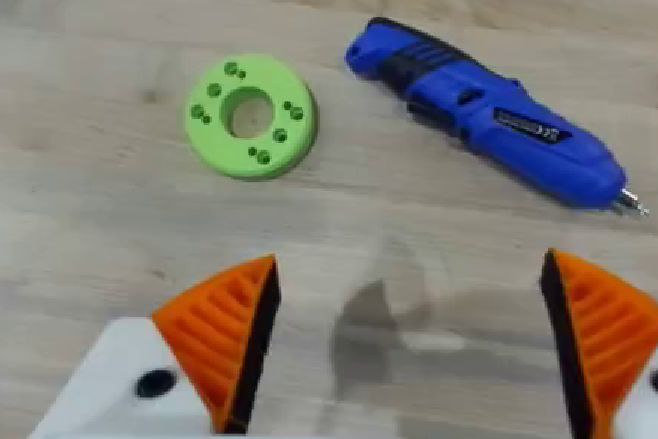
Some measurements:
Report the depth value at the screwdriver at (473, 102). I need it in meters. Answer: Approx. 0.356 meters.
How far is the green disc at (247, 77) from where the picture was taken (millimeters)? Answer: Approx. 383 millimeters.
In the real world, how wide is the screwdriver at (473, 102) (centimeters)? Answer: Approx. 5.1 centimeters.
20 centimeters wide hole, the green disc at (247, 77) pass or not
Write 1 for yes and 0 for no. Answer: 1
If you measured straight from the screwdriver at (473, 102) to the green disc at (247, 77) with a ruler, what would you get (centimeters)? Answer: Approx. 15.9 centimeters.
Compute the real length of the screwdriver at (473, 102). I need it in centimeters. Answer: Approx. 22.2 centimeters.
